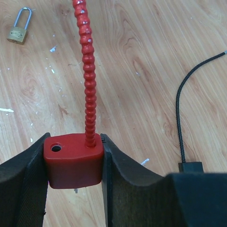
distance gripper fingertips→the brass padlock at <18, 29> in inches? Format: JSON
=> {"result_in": 11.7}
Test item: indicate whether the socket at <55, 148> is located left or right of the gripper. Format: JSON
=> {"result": "left"}
